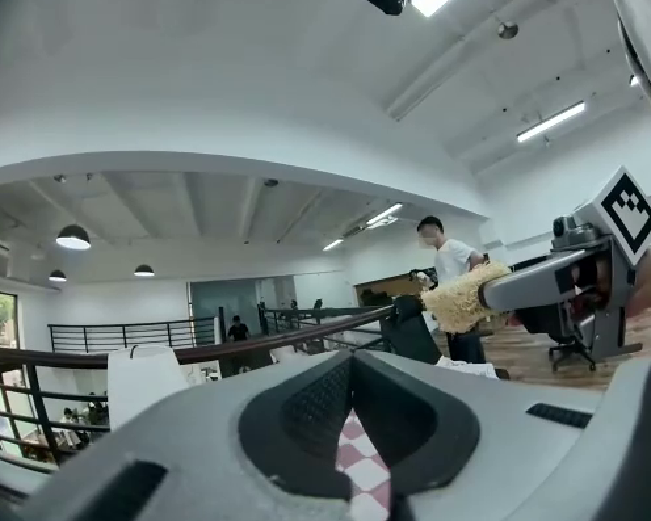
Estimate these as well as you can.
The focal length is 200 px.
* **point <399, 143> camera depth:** 7.3 feet
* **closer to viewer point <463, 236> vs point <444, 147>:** point <444, 147>
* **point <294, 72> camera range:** 5.4 feet
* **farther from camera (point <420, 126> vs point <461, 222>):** point <461, 222>
